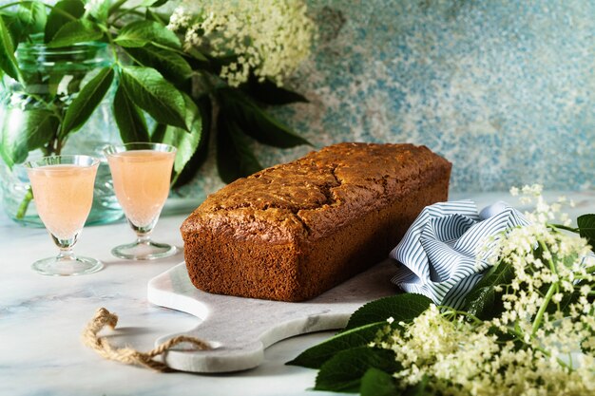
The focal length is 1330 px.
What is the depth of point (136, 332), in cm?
107.1
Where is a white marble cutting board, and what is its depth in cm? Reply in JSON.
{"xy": [256, 317], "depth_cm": 107.1}
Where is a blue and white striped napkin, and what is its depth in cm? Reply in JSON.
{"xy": [450, 249], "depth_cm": 115.7}
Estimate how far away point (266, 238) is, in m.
1.107
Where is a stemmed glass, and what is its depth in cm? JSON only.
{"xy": [64, 209], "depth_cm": 121.6}
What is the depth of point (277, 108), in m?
1.536
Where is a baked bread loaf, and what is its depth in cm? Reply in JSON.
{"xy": [310, 219], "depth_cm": 111.4}
